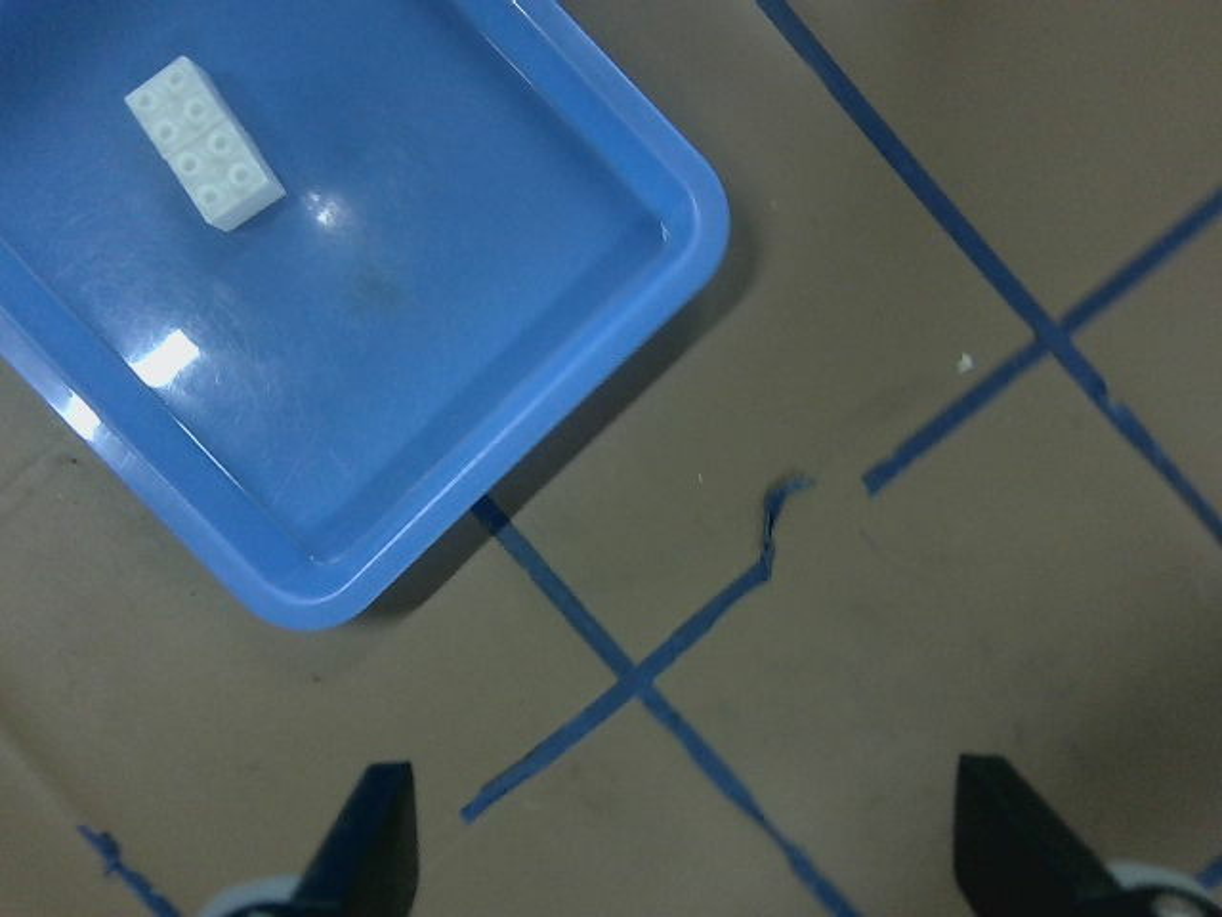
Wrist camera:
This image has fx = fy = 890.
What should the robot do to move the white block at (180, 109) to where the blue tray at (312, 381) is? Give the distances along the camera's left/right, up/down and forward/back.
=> 0.048 metres to the right, 0.112 metres down and 0.023 metres forward
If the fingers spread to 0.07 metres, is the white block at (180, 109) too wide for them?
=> Nope
